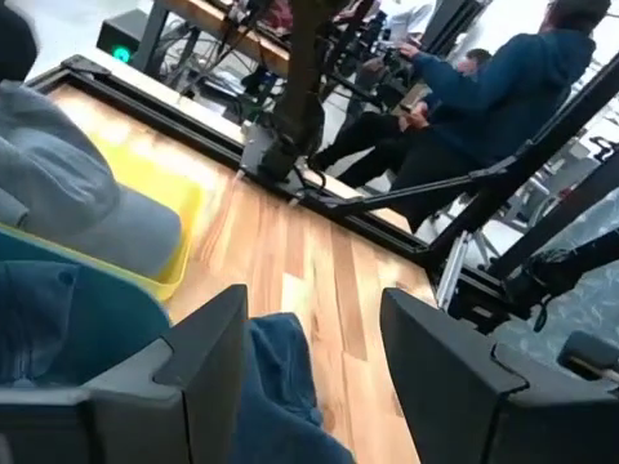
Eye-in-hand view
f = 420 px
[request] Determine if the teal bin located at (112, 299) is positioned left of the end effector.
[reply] yes
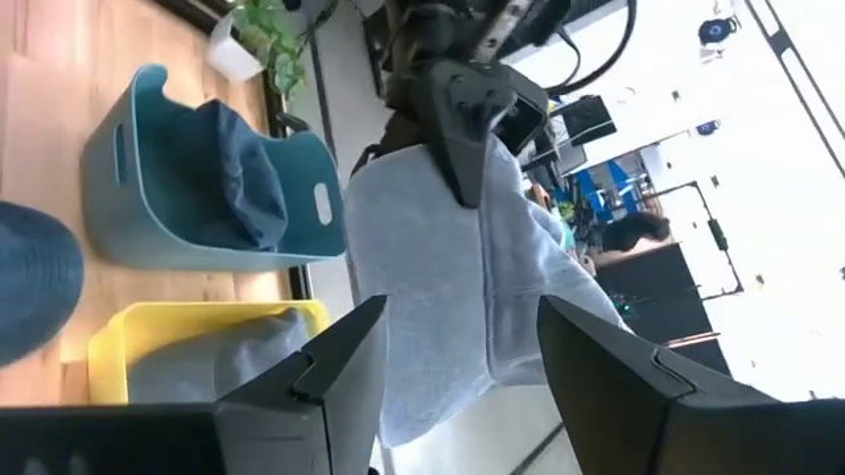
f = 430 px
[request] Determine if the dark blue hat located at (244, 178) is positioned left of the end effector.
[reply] yes
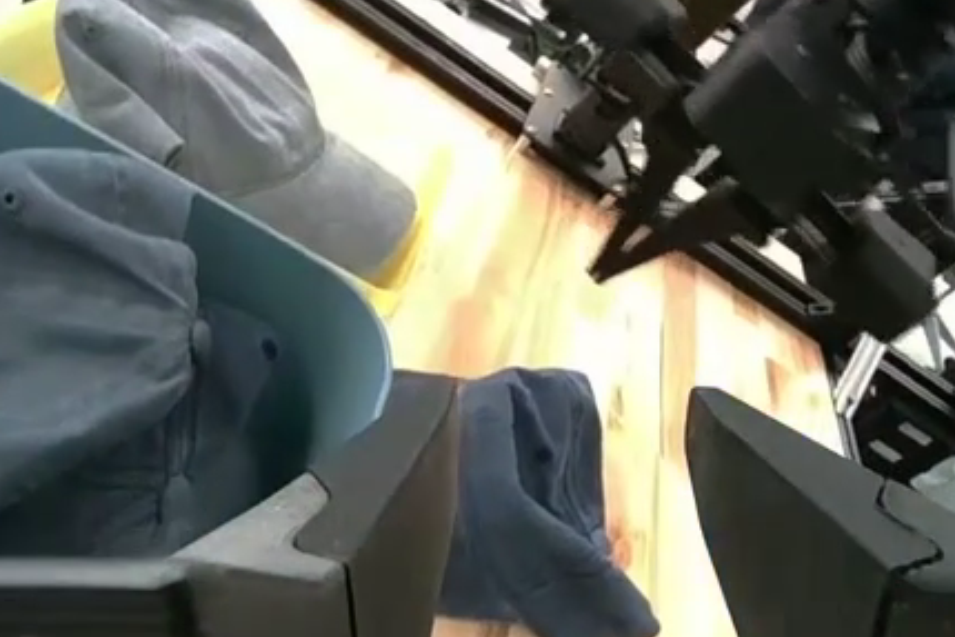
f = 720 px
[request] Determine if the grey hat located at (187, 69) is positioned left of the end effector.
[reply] yes
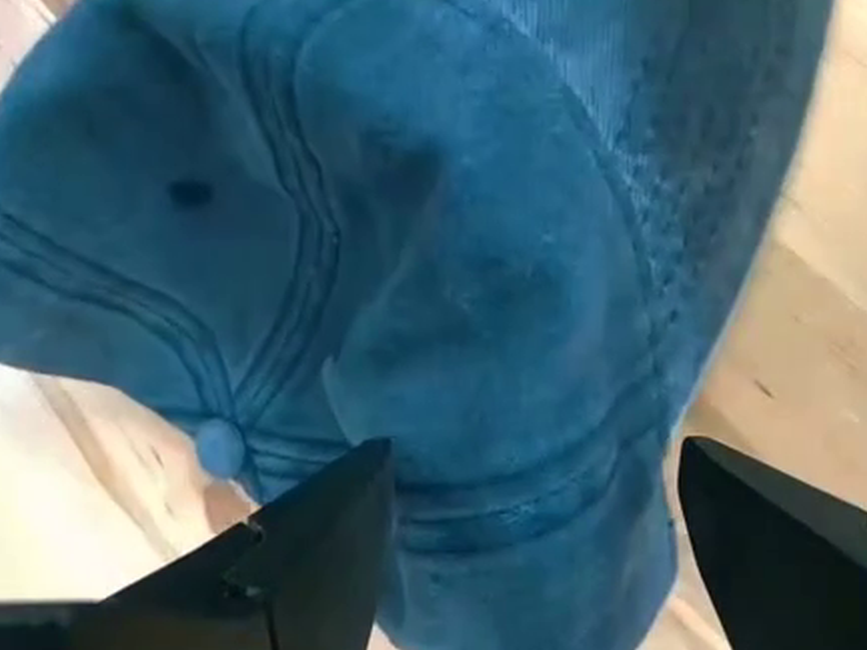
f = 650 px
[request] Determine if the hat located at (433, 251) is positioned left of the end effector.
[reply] yes
